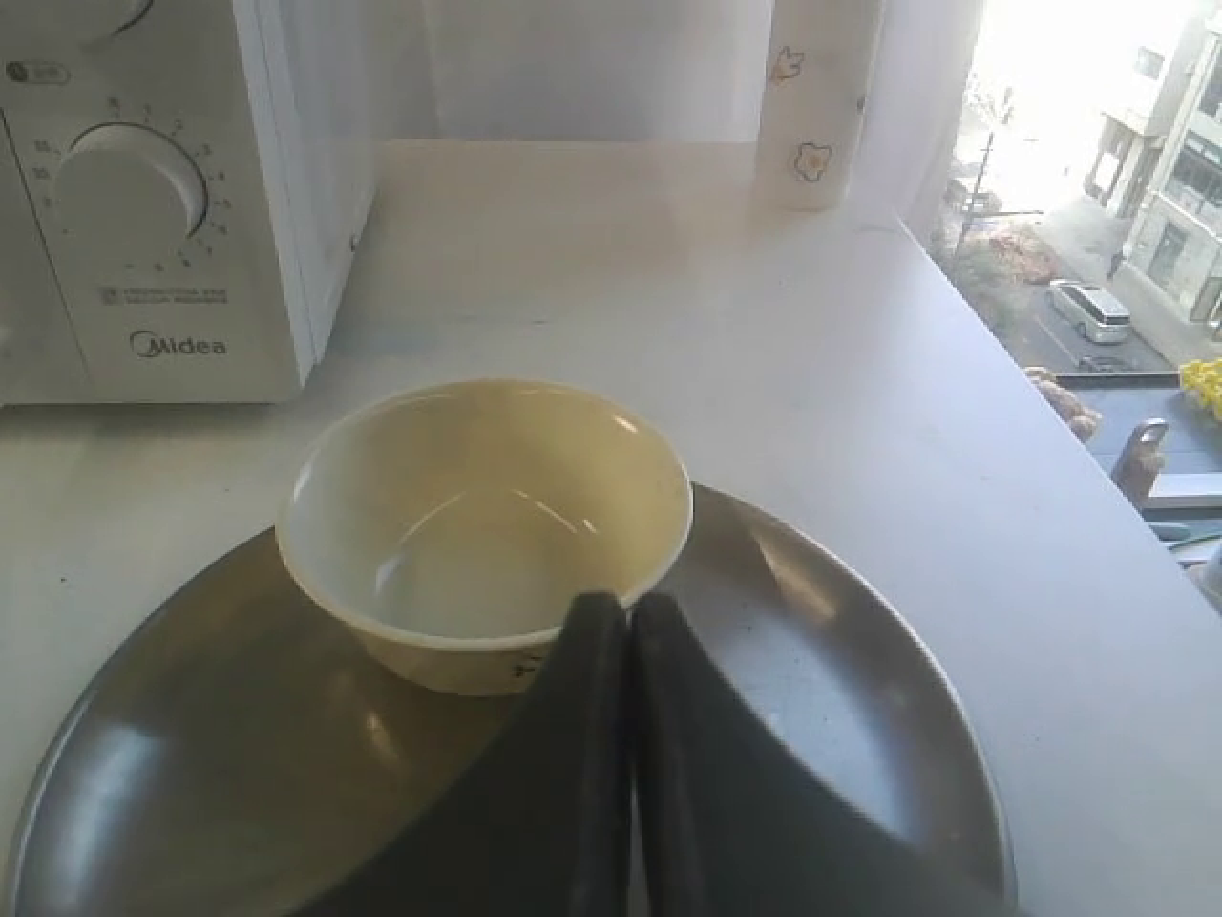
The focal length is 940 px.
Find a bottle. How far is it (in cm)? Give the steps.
Position in the image: (823, 96)
Opposite edges: (764, 96), (863, 108)
Size in the image = sqrt((863 - 764)^2 + (108 - 96)^2) = 100 px
Physical size ≈ 6.2 cm
Distance = focal length * physical size / size in the image = 940 * 6.2 / 100 = 58.3 cm
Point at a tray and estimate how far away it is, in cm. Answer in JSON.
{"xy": [842, 671], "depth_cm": 31.0}
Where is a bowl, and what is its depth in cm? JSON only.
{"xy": [489, 526], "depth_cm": 35.5}
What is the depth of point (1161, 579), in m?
0.37
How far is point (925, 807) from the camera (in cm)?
27.1
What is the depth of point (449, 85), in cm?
81.6
